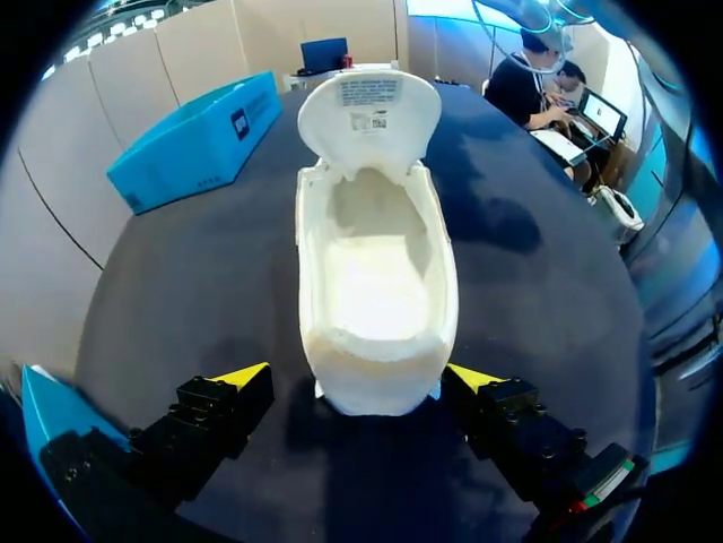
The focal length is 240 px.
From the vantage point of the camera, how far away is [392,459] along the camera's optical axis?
0.138 metres

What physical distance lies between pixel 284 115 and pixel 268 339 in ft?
1.900

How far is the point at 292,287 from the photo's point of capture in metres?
0.223

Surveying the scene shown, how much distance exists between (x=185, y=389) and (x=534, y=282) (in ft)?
0.949

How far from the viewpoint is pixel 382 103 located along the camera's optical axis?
0.343 feet

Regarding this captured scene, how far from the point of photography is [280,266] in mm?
238

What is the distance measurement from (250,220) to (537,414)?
1.073 feet

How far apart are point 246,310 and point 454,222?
9.51 inches

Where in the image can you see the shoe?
(375, 307)

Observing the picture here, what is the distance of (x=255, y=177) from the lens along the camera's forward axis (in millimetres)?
339

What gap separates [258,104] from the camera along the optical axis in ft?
1.258

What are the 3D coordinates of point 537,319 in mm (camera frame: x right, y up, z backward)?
(174, -41, -184)

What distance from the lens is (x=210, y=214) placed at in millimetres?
302

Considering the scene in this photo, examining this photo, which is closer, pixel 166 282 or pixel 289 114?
pixel 166 282

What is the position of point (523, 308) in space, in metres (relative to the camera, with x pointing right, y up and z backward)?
(0.160, -0.030, -0.192)

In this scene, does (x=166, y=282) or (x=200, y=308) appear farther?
(x=166, y=282)

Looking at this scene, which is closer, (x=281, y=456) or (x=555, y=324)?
(x=281, y=456)

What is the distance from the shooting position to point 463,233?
24.3 centimetres
